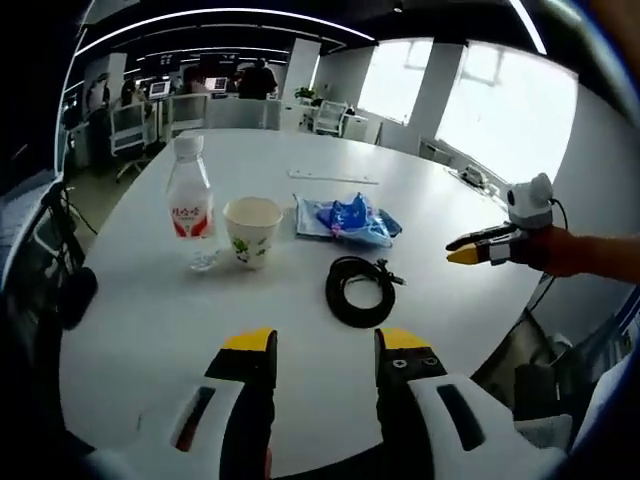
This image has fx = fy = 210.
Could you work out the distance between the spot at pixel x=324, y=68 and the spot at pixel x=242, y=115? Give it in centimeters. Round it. 591 centimetres
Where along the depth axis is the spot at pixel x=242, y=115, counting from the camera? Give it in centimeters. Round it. 93 centimetres
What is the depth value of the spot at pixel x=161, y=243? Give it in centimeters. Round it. 26 centimetres
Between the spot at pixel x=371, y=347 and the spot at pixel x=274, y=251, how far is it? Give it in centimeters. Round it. 20 centimetres
